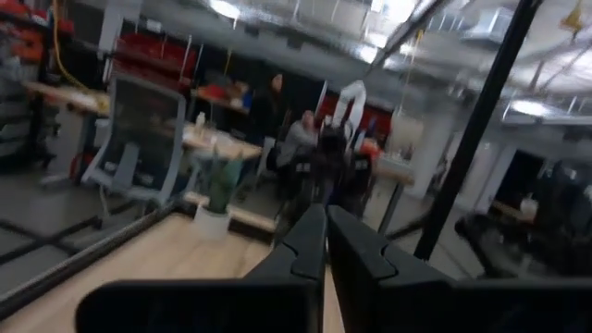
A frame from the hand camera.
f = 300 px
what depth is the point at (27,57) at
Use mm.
~2256 millimeters
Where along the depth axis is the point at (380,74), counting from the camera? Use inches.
~183.5 inches
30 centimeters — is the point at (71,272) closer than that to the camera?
No
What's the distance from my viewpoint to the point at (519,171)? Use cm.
~466.9 centimeters
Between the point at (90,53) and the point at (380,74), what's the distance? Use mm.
~3760 millimeters
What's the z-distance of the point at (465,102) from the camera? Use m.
~4.656 meters
